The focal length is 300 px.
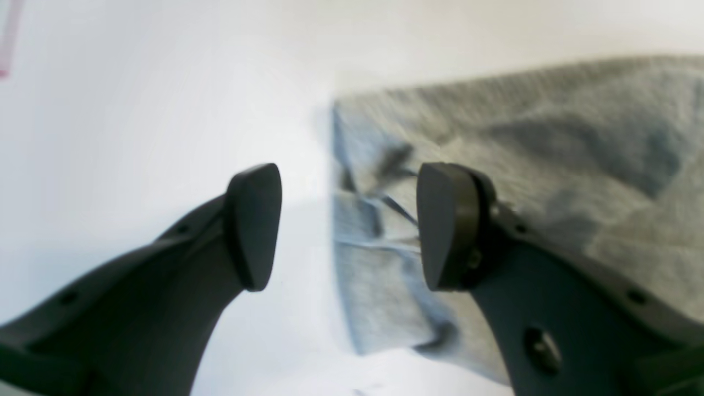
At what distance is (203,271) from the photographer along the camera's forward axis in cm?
7.3

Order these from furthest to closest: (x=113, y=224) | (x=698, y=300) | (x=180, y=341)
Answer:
1. (x=113, y=224)
2. (x=698, y=300)
3. (x=180, y=341)

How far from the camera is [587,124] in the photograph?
0.156 meters

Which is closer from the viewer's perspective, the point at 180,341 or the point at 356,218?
the point at 180,341

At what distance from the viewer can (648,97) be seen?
14.8cm

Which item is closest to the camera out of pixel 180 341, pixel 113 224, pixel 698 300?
pixel 180 341

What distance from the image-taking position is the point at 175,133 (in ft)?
0.709

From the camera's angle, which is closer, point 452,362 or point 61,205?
point 452,362

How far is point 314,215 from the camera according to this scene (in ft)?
0.626

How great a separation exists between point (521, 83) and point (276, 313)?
20.2 cm

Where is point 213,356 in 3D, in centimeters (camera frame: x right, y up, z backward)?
(-9.7, -10.5, -20.0)

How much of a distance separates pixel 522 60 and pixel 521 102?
0.024 m

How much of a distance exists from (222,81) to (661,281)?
0.286 metres

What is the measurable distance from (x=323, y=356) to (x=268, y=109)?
6.42 inches

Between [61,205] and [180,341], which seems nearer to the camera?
[180,341]

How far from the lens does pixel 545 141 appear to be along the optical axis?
164 millimetres

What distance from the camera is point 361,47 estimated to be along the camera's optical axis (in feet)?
0.625

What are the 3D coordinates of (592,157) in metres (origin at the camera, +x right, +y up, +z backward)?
(0.125, 0.024, -0.158)

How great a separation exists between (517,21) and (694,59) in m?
0.086

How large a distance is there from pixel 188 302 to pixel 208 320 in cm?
1.2

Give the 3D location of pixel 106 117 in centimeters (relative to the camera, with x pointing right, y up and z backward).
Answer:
(-18.9, 6.3, -22.2)

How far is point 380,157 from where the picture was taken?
183mm

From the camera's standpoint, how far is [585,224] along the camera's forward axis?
6.14 inches
